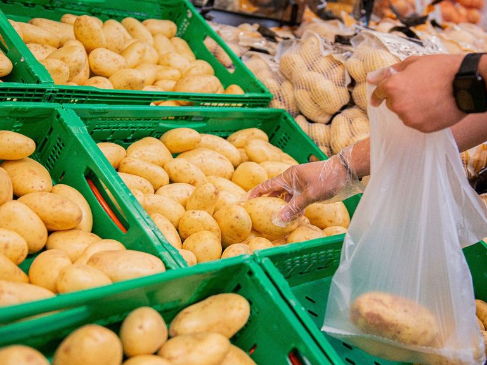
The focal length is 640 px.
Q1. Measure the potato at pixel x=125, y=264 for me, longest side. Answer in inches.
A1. The length of the potato at pixel x=125, y=264 is about 3.3 in.

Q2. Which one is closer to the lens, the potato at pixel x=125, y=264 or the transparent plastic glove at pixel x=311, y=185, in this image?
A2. Of the potato at pixel x=125, y=264 and the transparent plastic glove at pixel x=311, y=185, the camera is closer to the potato.

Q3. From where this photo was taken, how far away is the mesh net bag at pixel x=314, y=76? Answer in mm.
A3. In camera coordinates, the mesh net bag at pixel x=314, y=76 has a depth of 1358 mm.

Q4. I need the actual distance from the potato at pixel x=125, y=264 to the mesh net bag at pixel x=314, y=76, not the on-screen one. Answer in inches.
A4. In the real scene, the potato at pixel x=125, y=264 and the mesh net bag at pixel x=314, y=76 are separated by 30.4 in, point to point.

